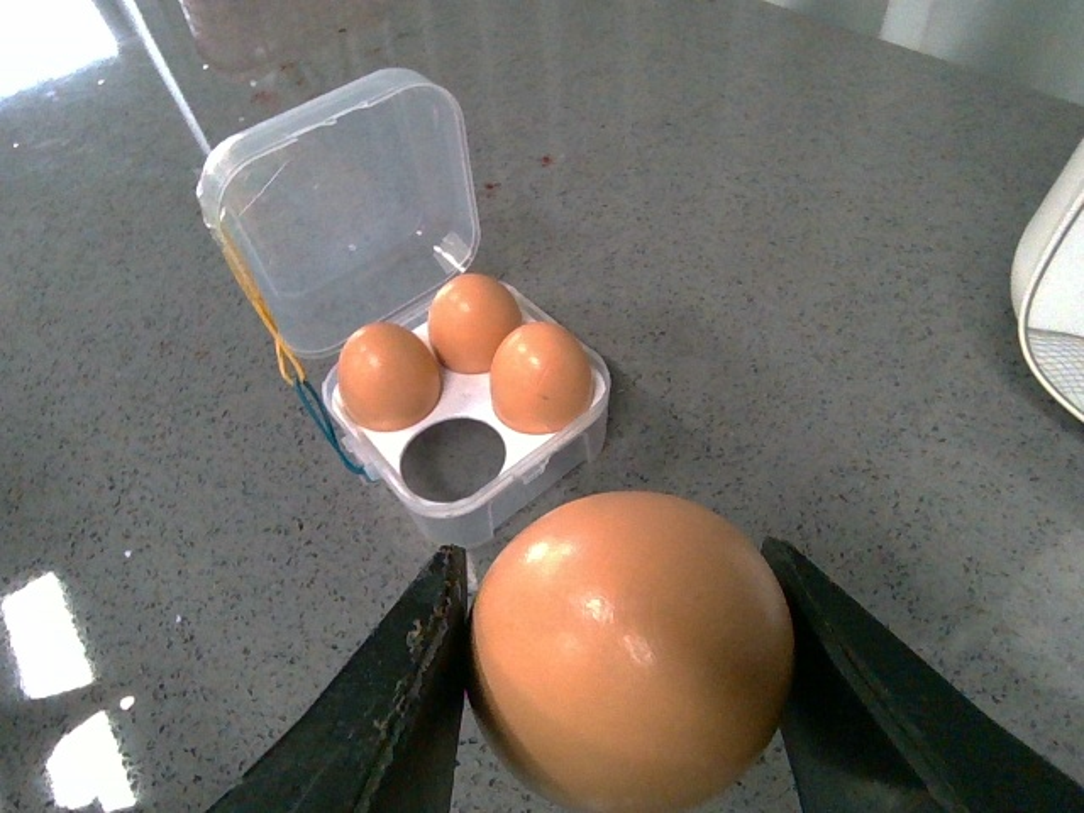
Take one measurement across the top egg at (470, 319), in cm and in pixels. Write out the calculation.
Physical size ≈ 4.3 cm
Edge pixels: (441, 363), (497, 281)
Size in the image = √((497 − 441)² + (363 − 281)²) = 99 px
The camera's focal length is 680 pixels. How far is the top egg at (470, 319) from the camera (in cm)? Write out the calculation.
Distance from the camera = focal length × physical size ÷ size in the image = 680 × 4.3 ÷ 99 = 29.5 cm
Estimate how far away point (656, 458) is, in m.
0.28
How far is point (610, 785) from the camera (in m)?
0.07
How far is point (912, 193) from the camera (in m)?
0.38
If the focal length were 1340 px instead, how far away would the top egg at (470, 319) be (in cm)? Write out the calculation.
Distance from the camera = focal length × physical size ÷ size in the image = 1340 × 4.3 ÷ 99 = 58.2 cm
